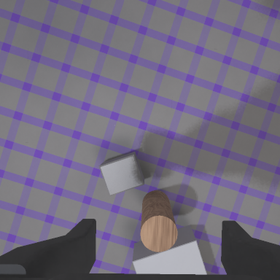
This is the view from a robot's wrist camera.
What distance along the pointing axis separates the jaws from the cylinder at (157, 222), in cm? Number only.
7.5
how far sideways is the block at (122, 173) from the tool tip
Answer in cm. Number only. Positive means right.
-3.5
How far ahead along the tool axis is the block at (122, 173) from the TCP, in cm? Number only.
13.1
